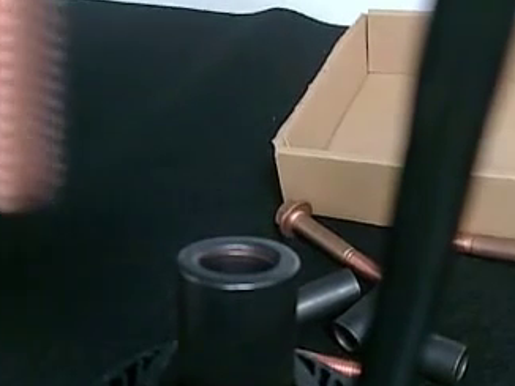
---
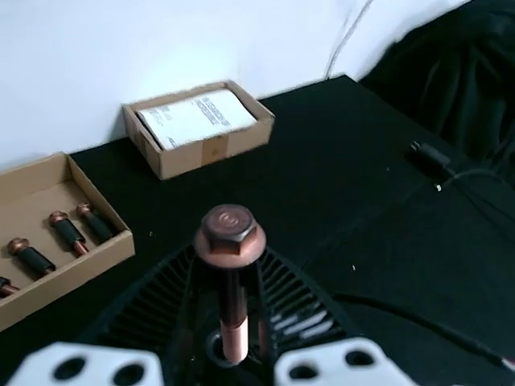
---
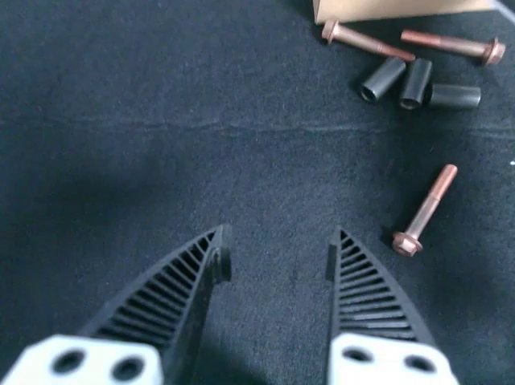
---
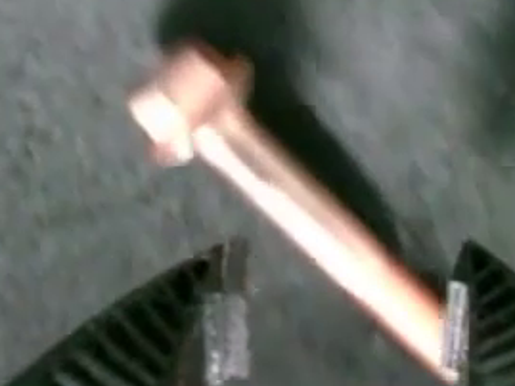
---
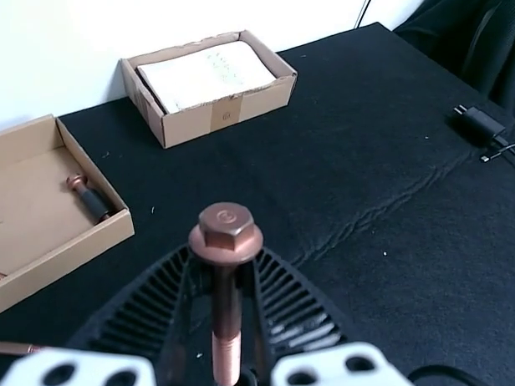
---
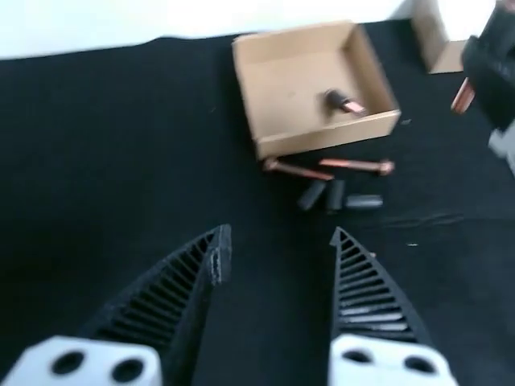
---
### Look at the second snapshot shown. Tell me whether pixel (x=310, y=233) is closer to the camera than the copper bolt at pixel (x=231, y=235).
No.

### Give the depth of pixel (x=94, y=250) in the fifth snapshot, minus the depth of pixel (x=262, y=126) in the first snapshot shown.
-3.8 inches.

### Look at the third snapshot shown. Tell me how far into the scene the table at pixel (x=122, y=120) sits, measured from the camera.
11.1 inches.

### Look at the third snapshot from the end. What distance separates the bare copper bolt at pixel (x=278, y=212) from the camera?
5.6 inches.

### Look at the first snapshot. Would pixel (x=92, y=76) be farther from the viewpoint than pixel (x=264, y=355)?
Yes.

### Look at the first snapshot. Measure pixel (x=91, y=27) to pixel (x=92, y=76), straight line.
3.6 inches.

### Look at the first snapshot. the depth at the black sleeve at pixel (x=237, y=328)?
4.1 inches.

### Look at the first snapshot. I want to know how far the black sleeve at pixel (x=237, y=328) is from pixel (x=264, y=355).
0.3 inches.

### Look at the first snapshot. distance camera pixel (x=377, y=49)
17.2 inches.

